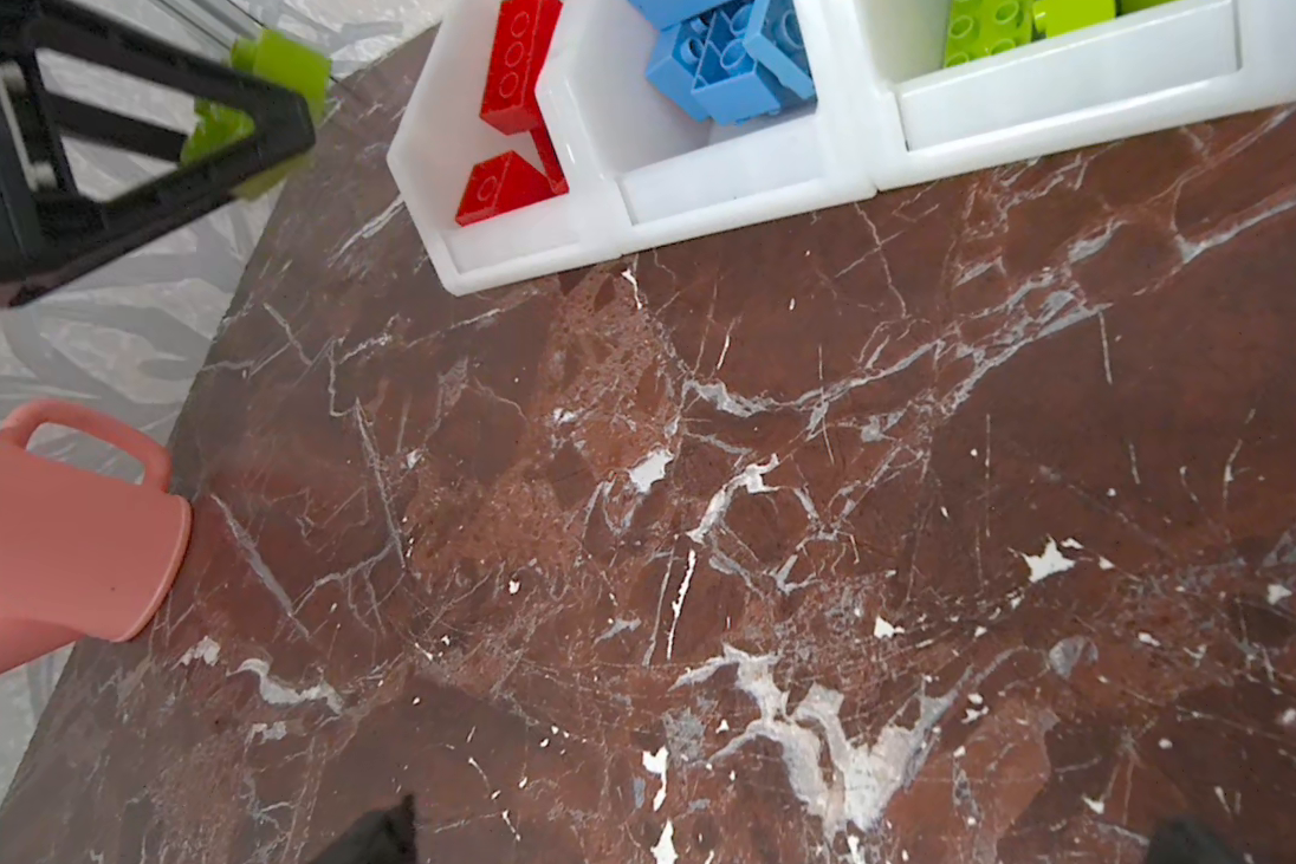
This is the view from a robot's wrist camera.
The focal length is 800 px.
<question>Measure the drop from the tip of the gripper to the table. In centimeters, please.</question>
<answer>12.5</answer>
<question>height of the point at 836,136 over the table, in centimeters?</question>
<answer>4.4</answer>
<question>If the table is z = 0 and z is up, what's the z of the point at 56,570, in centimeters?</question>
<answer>6.0</answer>
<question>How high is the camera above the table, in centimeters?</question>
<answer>21.4</answer>
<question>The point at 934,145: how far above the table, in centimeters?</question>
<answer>3.5</answer>
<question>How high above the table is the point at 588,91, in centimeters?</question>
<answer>7.0</answer>
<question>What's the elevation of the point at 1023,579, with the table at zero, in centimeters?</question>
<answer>0.0</answer>
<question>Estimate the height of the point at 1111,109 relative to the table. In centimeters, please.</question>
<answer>3.3</answer>
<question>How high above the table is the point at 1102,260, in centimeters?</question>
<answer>0.0</answer>
